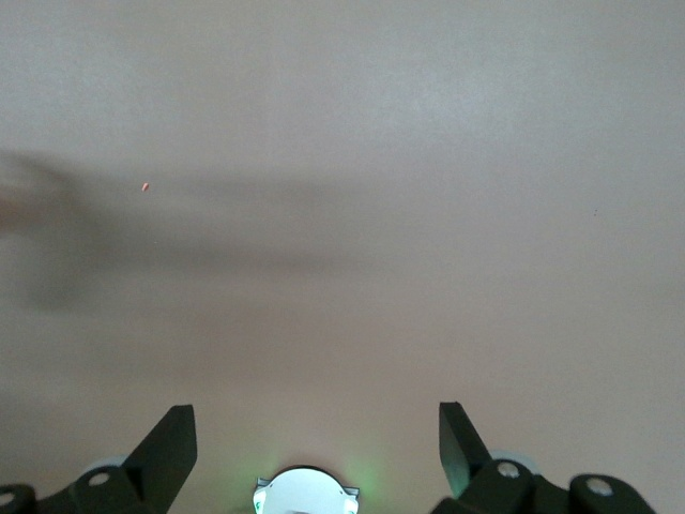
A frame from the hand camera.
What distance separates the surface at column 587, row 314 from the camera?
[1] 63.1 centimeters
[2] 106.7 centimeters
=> 1
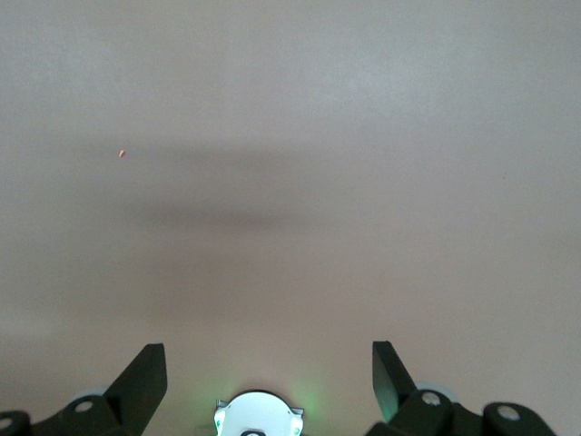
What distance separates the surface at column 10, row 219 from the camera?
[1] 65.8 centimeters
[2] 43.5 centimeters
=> 1
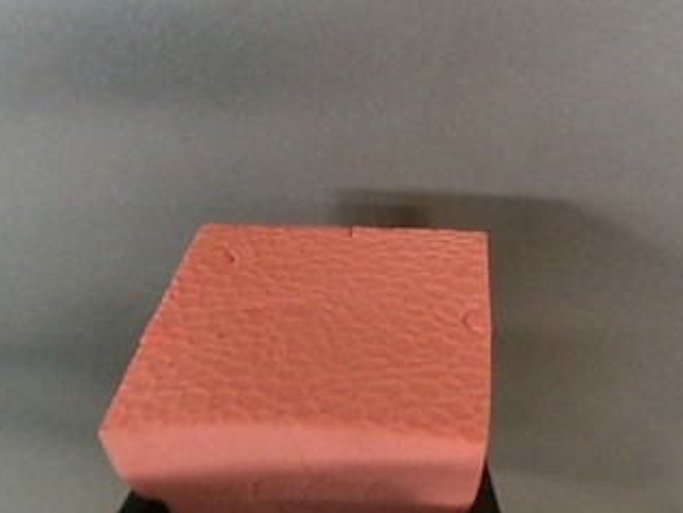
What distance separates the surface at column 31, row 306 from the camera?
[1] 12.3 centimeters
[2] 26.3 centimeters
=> 2
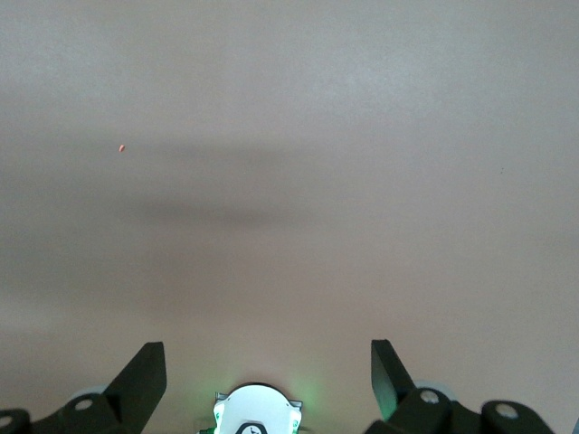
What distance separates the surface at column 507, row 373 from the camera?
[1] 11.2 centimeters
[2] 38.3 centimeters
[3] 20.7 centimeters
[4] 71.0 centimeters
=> 4
